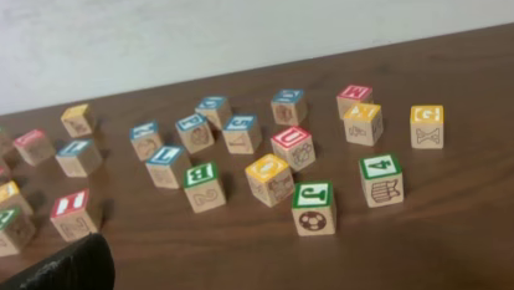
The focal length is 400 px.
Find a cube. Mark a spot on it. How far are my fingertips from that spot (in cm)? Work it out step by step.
Where the fingertips would meet: at (308, 269), depth: about 9.5 cm
Cube: at (380, 167), depth: about 33.1 cm
Ahead = object depth - fingertip depth = 33.1 - 9.5 = 23.6 cm
Right of the fingertips: about 5.9 cm
Down from the fingertips: about 0.3 cm
Distance = sqrt(ahead^2 + right^2 + down^2) = sqrt(23.6^2 + 5.9^2 + 0.3^2) = 24.3 cm
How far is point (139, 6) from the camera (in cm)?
57.5
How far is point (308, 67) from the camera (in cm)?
59.4
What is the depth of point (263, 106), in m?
0.519
